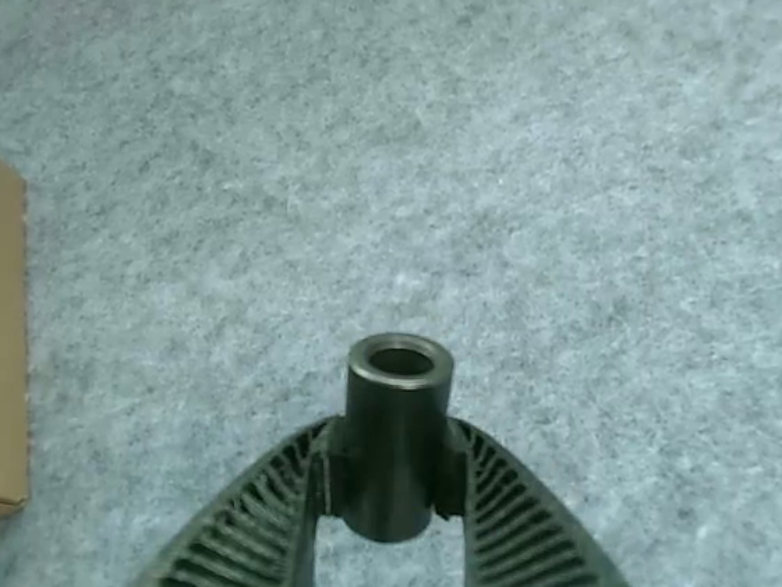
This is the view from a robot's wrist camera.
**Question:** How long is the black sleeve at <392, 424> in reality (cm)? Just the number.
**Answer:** 3.9

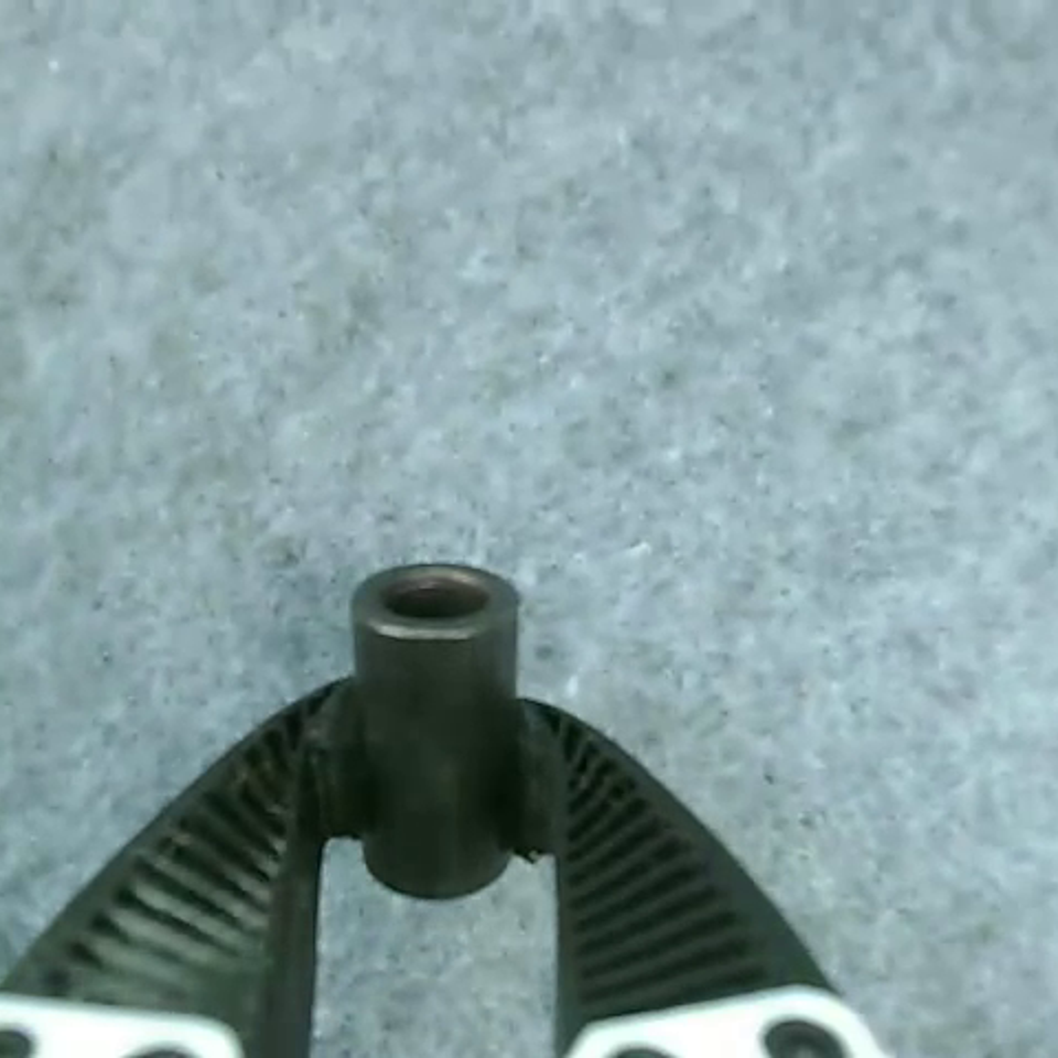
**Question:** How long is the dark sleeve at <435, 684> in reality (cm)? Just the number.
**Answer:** 3.9

